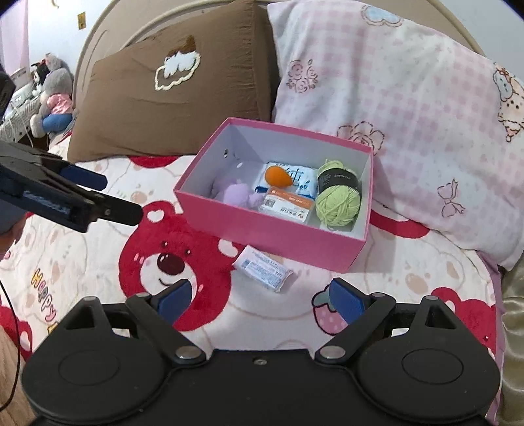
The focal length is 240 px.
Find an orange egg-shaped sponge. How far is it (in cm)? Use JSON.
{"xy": [278, 176], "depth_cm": 43.5}
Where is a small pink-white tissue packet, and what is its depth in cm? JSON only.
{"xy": [264, 270], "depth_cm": 37.0}
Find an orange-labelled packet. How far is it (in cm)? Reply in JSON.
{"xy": [287, 206], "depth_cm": 41.5}
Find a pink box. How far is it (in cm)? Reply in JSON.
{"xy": [272, 233], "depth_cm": 34.9}
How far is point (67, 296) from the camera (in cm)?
33.9
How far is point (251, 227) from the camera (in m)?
0.355
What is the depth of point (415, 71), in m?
0.290
